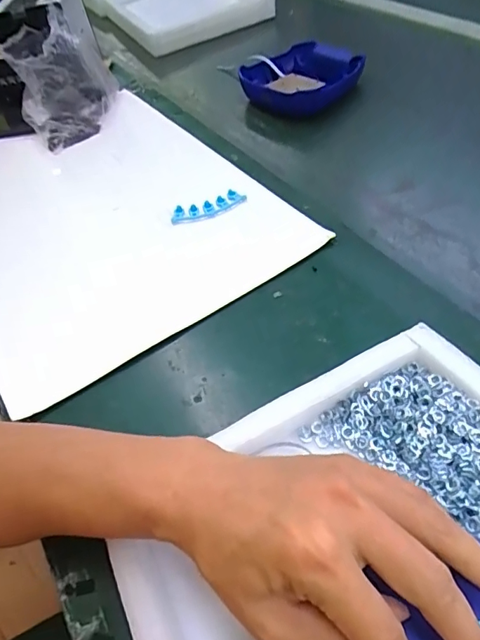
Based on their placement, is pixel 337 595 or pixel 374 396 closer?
pixel 337 595

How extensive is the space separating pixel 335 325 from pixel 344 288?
0.155ft

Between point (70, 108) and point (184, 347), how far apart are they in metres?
0.486

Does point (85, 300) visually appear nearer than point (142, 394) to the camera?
No

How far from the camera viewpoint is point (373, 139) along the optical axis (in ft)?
2.380

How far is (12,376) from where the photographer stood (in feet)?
3.761

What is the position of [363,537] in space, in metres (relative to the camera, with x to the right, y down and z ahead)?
(0.056, 0.100, 0.217)

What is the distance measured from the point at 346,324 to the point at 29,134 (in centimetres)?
63.8

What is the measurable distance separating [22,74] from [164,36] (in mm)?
348

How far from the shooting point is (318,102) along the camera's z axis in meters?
0.747

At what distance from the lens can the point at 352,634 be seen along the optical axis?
0.207 meters

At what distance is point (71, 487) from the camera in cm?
29.4

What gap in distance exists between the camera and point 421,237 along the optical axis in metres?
0.522

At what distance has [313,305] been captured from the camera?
475 millimetres

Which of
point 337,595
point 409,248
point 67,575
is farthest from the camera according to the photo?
point 409,248

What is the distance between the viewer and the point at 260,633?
0.738 ft

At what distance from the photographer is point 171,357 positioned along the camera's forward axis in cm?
45.1

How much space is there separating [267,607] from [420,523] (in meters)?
0.084

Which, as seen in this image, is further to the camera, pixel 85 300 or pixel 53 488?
pixel 85 300

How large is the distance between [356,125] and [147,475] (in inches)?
25.71

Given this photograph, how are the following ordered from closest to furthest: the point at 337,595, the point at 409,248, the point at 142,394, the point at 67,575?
the point at 337,595 → the point at 67,575 → the point at 142,394 → the point at 409,248

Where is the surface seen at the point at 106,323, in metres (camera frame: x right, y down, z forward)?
(-0.319, 0.008, 1.136)

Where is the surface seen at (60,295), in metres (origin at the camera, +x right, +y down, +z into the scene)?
(-0.399, -0.055, 1.053)
